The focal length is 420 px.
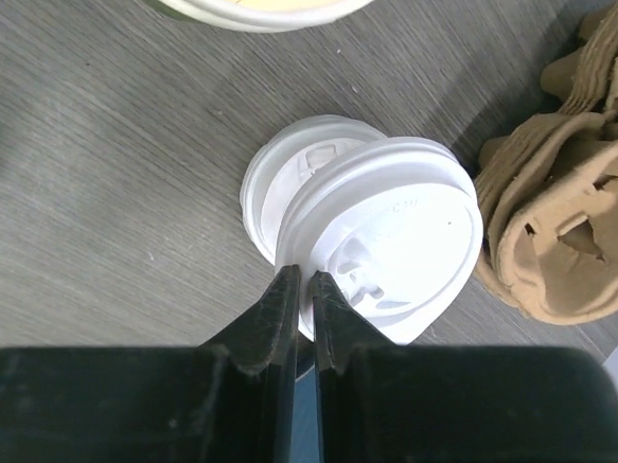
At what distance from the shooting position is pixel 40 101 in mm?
175

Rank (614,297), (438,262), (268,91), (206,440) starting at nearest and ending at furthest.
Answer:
(206,440)
(438,262)
(268,91)
(614,297)

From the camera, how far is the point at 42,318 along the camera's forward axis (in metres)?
0.204

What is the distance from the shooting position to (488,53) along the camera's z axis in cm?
25.2

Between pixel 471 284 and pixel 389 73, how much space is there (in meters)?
0.172

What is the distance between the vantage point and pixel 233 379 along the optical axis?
38mm

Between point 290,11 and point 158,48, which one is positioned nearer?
point 290,11

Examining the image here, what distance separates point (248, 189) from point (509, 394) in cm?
18.1

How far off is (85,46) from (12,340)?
0.471 feet

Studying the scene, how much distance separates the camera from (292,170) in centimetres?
19.4

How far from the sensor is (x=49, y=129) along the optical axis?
0.179m

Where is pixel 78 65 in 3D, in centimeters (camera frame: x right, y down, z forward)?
(-9.8, -7.1, 17.6)

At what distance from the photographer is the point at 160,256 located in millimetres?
216

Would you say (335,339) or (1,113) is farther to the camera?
(1,113)

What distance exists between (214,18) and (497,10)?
22.5 cm

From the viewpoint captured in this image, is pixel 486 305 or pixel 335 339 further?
pixel 486 305

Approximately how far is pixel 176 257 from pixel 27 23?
12.0cm

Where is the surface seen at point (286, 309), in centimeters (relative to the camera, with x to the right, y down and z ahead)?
(-0.5, 1.9, 10.1)

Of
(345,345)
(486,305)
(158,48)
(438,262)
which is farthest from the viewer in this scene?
(486,305)

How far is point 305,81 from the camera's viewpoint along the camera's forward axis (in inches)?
8.46

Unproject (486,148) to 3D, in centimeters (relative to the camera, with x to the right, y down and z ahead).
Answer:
(11.4, -5.3, 26.6)

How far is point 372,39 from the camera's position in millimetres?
221

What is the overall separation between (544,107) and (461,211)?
0.191m
